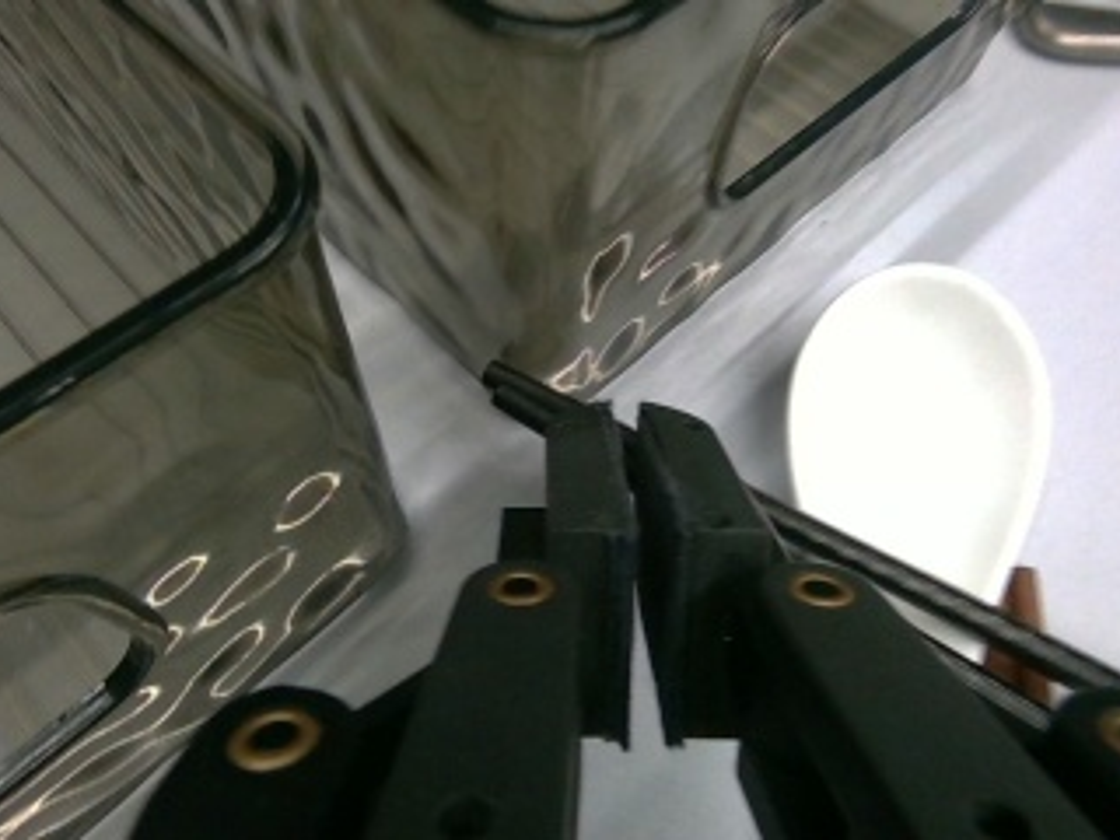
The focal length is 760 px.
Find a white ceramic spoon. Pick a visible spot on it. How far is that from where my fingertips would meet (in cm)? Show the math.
Where the fingertips would meet: at (625, 462), depth: about 11.2 cm
White ceramic spoon: at (918, 393), depth: about 12.3 cm
Forward = object depth - fingertip depth = 12.3 - 11.2 = 1.1 cm
Right of the fingertips: about 4.9 cm
Down from the fingertips: about -1.1 cm
Straight-line distance = sqrt(forward^2 + right^2 + down^2) = sqrt(1.1^2 + 4.9^2 + (-1.1)^2) = 5.1 cm
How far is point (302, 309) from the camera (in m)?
0.06
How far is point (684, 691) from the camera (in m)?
0.07
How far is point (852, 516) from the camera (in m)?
0.12
